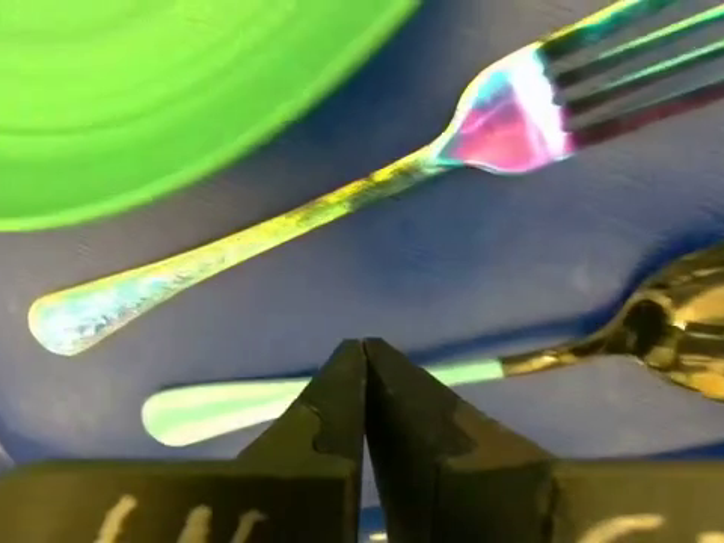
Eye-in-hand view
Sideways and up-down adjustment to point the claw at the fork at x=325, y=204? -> left: 0.007 meters / up: 0.028 meters
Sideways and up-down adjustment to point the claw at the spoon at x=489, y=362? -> right: 0.038 meters / down: 0.014 meters
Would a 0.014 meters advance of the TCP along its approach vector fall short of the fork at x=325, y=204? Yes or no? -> yes
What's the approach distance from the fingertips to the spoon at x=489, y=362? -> 0.021 meters
